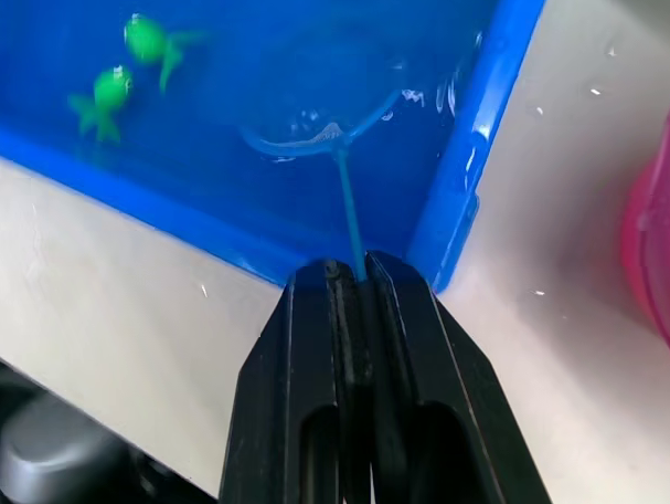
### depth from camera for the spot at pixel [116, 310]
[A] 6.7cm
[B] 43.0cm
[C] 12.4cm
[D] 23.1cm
D

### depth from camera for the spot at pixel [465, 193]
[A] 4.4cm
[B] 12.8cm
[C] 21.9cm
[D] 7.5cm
B

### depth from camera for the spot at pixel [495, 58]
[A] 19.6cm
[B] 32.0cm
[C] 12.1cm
C

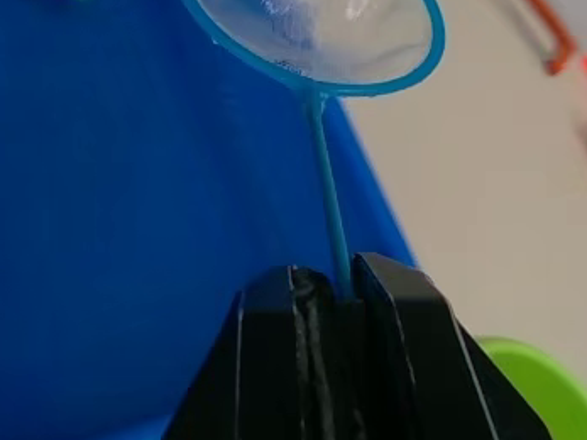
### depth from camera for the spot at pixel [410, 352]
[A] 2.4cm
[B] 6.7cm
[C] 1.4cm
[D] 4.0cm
B

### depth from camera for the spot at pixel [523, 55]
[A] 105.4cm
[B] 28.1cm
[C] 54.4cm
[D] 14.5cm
C

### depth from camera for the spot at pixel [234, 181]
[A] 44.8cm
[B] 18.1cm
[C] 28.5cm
C

